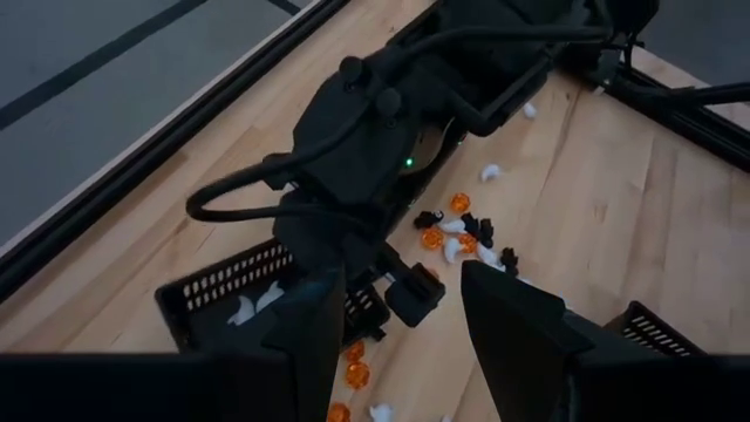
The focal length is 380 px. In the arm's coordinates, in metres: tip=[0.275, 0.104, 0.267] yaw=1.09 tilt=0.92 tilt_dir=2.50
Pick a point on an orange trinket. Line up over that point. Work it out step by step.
Orange trinket: pixel (358, 371)
Going straight down, the gripper lands at: (327, 395)
Offset right in the image ≈ 0.026 m
Offset up in the image ≈ 0.021 m
Image right, in the arm's axes = (cos(yaw), sin(yaw)) = (cos(1.09), sin(1.09)) = (0.462, 0.887)
Image up, in the arm's axes = (-sin(yaw), cos(yaw)) = (-0.887, 0.462)
Move = offset right × image right + offset up × image up = 0.026 × (0.462, 0.887) + 0.021 × (-0.887, 0.462) = (-0.007, 0.033) m
Target = tip + move = (0.275, 0.104) + (-0.007, 0.033) = (0.268, 0.137) m
Length of the move = √((-0.007)² + 0.033²) = 0.034 m
Already lined up (within 0.02 m)? 0.034 ≥ 0.02, so no
